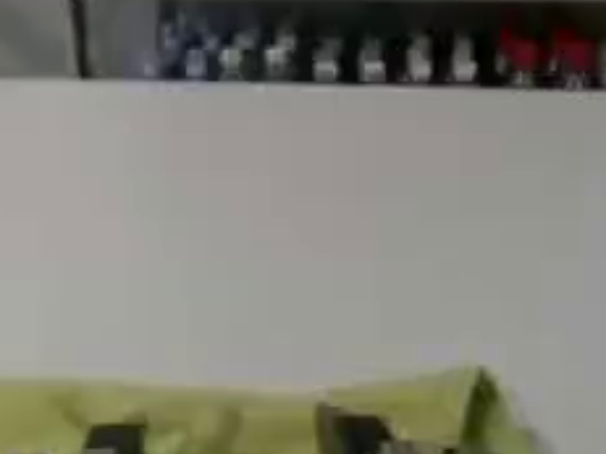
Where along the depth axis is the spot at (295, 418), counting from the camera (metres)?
Its depth is about 0.314 m.

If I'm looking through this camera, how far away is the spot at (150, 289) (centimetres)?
Close to 39.3 cm.

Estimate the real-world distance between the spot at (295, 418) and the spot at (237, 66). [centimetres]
It's about 112.4 cm.

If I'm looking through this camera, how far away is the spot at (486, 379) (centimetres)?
It's roughly 32.9 cm from the lens.

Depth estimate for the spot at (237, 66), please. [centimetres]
Looks like 138.6 cm.

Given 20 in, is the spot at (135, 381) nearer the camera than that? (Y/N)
Y.

